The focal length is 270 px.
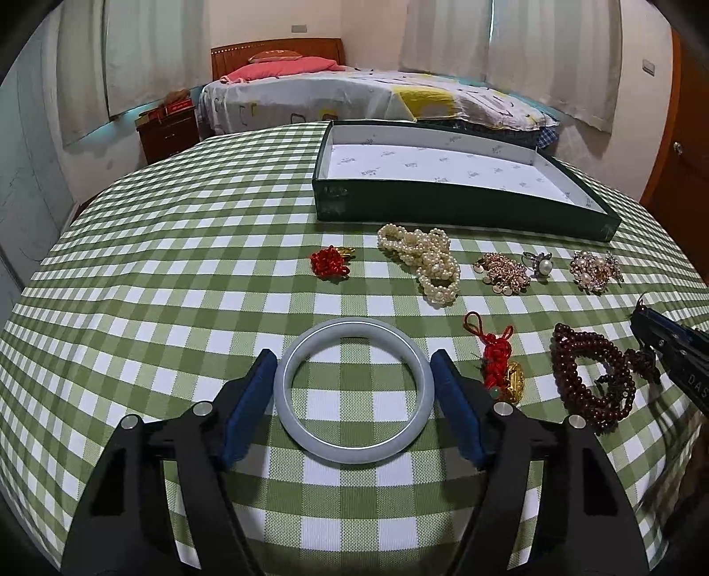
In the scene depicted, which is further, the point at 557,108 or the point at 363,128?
the point at 557,108

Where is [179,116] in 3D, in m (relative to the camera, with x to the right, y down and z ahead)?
(-1.234, -1.194, 1.341)

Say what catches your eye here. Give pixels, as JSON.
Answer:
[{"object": "pale jade bangle", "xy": [353, 390]}]

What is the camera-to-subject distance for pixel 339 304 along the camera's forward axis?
0.15m

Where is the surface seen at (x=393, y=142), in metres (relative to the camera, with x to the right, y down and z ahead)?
(0.053, -0.197, 0.337)

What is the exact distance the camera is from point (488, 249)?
18.4cm

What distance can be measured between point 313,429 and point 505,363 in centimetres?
9.0

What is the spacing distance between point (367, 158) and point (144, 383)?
30.2 cm

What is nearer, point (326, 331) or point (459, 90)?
point (326, 331)

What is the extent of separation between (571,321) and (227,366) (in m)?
0.21

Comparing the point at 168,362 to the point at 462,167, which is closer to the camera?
the point at 168,362

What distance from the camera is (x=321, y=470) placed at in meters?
0.09

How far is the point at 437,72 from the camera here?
4.831ft

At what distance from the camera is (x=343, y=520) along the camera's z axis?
0.241 feet

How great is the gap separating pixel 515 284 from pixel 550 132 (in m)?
1.57

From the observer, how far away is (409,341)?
0.12 metres

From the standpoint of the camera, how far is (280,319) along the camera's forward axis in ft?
0.46

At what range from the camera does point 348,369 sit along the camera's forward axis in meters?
0.12
